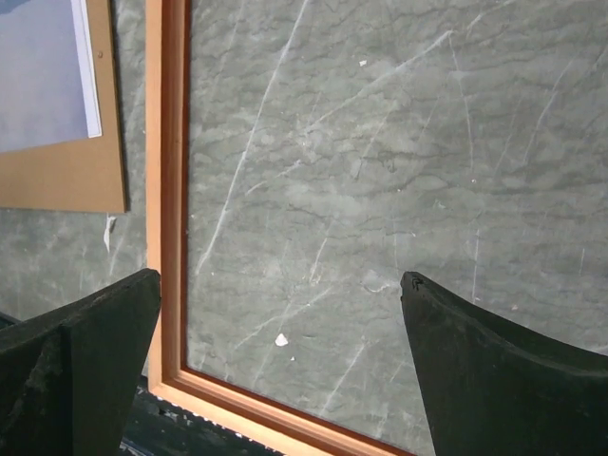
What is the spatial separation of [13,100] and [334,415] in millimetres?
383

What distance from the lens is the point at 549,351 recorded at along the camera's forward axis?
77mm

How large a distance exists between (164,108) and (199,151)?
0.04 metres

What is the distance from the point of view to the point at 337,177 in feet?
0.80

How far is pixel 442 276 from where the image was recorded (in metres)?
0.23

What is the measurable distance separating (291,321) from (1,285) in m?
0.36

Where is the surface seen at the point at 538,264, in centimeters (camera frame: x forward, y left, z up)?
(20.5, -11.5, -1.8)

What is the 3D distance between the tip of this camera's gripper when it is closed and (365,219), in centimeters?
10.5

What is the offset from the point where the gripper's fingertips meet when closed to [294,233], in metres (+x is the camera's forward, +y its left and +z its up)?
(0.114, -0.003, 0.015)

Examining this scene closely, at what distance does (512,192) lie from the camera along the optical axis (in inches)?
8.07

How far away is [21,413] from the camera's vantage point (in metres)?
0.07

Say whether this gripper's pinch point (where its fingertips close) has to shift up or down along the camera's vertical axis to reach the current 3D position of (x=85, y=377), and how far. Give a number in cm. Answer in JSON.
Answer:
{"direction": "down", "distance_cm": 1.7}

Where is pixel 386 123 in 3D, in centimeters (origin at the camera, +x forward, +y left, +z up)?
(22.7, -4.5, 5.7)

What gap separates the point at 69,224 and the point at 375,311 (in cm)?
28.4

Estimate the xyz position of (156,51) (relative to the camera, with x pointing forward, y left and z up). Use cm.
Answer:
(26.6, 9.7, 11.5)

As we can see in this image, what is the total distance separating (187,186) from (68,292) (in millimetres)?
184

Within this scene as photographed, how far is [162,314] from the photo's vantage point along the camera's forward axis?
30.2 cm

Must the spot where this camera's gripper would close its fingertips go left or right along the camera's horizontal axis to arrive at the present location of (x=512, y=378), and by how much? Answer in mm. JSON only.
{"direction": "right", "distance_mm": 46}

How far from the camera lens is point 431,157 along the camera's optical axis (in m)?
0.22

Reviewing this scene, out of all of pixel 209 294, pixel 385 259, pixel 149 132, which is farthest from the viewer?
pixel 209 294

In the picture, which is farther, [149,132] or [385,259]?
[149,132]

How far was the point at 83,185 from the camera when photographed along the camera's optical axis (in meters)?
0.34

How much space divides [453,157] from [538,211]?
1.89 inches

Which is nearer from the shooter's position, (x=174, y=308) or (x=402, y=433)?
(x=402, y=433)

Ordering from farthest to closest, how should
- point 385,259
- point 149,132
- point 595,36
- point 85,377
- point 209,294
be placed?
point 209,294 → point 149,132 → point 385,259 → point 595,36 → point 85,377

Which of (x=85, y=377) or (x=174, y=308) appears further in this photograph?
(x=174, y=308)

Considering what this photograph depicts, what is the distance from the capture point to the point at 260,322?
0.937 ft
